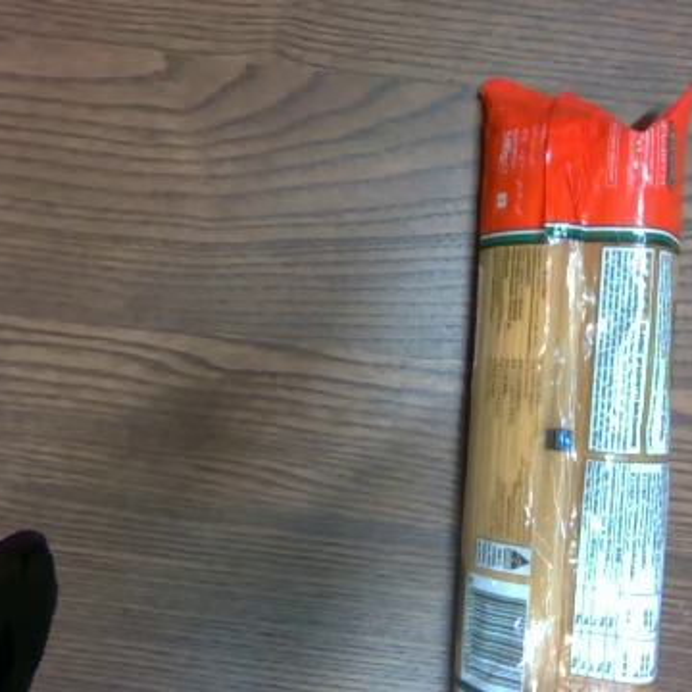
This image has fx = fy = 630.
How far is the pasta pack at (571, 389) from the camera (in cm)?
23.1
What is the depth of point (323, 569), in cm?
27.1
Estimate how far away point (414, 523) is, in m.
0.271
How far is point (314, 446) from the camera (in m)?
0.271
